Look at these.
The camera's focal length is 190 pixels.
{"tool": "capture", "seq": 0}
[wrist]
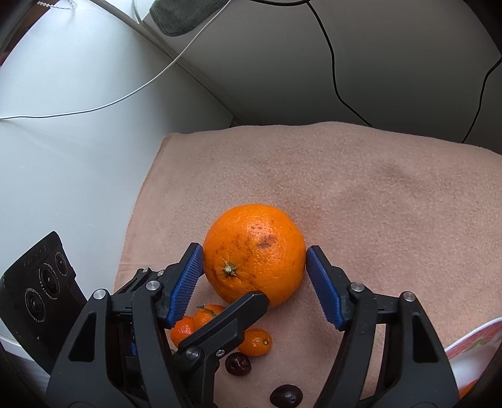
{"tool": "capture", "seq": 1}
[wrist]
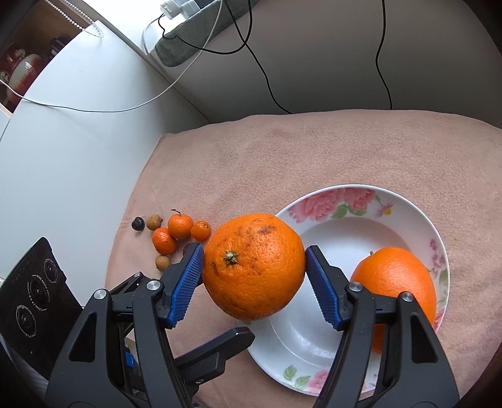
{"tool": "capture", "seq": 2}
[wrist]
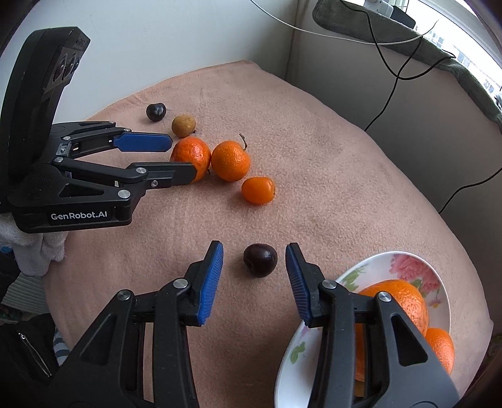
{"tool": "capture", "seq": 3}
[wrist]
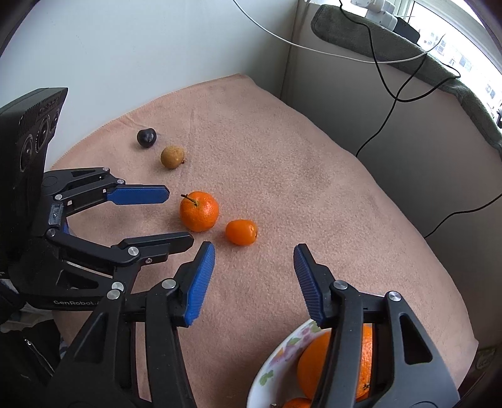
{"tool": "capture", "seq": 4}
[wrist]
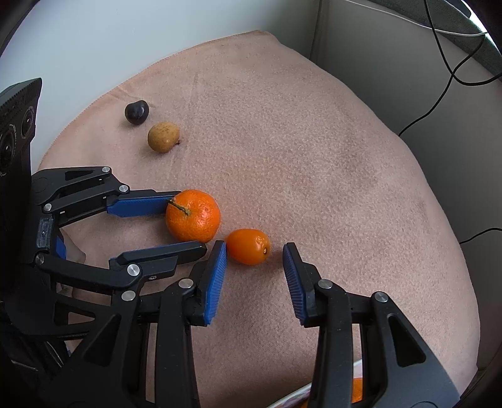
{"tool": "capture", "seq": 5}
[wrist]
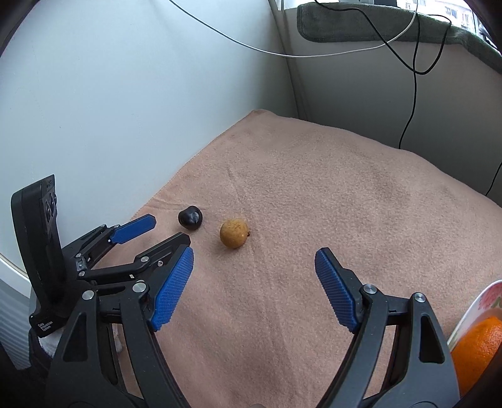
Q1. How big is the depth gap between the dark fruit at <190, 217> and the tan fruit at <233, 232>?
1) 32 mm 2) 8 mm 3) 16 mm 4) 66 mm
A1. 1) 32 mm

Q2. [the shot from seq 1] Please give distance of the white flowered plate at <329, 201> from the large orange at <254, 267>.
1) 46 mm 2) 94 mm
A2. 2) 94 mm

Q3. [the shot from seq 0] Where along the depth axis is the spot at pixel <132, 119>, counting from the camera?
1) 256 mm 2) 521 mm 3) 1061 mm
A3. 1) 256 mm

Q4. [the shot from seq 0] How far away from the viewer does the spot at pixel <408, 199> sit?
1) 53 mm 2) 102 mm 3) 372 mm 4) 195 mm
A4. 2) 102 mm

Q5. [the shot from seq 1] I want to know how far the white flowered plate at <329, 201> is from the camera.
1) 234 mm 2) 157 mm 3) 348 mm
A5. 2) 157 mm

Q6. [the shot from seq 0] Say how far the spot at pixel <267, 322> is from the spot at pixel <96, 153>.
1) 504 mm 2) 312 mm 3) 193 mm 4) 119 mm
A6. 2) 312 mm

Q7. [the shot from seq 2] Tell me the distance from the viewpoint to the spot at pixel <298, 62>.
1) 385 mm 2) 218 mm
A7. 1) 385 mm

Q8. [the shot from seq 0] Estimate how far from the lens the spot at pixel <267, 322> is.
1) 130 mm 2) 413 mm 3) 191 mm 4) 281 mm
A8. 1) 130 mm

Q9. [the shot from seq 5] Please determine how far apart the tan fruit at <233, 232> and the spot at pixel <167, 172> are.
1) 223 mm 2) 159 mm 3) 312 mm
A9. 2) 159 mm

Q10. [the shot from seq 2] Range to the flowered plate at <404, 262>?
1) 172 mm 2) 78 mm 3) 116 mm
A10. 3) 116 mm

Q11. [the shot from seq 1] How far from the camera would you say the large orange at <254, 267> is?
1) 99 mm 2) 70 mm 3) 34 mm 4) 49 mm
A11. 1) 99 mm

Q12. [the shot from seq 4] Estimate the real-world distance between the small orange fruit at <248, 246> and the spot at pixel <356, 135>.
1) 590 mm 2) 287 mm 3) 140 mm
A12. 3) 140 mm

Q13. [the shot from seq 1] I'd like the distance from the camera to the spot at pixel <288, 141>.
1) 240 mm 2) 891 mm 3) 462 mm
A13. 1) 240 mm

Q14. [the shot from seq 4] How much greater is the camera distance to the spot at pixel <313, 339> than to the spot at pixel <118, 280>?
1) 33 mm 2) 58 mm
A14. 1) 33 mm

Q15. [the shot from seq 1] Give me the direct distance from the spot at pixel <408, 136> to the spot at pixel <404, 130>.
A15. 9 mm

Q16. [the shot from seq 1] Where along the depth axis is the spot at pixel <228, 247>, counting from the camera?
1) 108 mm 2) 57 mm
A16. 1) 108 mm

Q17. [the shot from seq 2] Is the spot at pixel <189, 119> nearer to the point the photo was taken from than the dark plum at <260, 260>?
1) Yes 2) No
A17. 2) No

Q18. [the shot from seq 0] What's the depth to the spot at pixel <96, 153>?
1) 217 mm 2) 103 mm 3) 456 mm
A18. 1) 217 mm

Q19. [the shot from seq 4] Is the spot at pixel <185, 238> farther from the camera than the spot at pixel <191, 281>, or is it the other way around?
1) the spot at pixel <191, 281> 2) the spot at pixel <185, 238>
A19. 2) the spot at pixel <185, 238>

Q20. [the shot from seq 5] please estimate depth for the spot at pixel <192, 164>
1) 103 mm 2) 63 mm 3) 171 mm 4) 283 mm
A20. 4) 283 mm

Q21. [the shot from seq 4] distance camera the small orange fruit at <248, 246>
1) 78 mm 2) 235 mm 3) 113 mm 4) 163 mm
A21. 3) 113 mm

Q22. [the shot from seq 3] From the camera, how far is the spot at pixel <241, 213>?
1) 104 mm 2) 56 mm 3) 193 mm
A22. 3) 193 mm

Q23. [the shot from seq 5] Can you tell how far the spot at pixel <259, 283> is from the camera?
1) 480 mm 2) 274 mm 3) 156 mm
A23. 3) 156 mm

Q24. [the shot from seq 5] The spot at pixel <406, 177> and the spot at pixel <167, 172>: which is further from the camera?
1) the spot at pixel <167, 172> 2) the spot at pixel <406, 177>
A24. 1) the spot at pixel <167, 172>

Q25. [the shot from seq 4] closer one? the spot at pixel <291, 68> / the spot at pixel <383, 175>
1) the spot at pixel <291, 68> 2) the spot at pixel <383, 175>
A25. 2) the spot at pixel <383, 175>

